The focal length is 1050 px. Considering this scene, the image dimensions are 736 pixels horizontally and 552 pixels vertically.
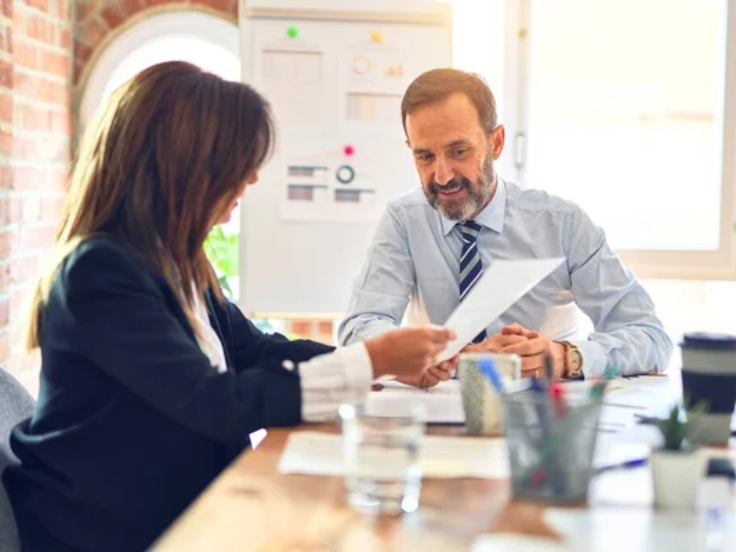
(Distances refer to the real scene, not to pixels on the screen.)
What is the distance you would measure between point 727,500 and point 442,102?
4.54 feet

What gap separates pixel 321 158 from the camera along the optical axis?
327cm

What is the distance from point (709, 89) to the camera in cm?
342

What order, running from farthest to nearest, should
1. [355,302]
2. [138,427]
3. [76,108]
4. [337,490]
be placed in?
[76,108] → [355,302] → [138,427] → [337,490]

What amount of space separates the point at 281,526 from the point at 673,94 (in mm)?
2756

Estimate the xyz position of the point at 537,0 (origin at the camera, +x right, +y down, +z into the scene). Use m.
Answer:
(0.56, -0.91, 3.45)

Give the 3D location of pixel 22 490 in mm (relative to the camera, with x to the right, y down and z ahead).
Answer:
(-481, 299, 1470)

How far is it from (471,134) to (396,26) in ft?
3.29

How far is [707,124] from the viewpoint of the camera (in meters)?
3.43

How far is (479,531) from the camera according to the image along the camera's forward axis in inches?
41.1

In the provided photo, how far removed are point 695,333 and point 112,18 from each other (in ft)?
8.02

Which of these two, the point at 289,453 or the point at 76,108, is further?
the point at 76,108

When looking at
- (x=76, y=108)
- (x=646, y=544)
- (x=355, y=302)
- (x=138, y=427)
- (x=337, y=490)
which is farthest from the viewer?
(x=76, y=108)

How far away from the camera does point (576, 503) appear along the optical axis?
1.15m

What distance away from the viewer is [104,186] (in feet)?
4.99

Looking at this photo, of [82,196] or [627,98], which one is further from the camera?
[627,98]

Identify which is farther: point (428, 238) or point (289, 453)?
point (428, 238)

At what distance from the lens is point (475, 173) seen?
2.38 m

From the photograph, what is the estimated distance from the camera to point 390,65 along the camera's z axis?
3269mm

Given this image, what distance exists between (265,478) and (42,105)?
7.18 feet

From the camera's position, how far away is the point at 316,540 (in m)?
1.00

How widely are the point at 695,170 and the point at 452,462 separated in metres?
2.40

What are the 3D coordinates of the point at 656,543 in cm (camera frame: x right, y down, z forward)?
(28, 26, 101)
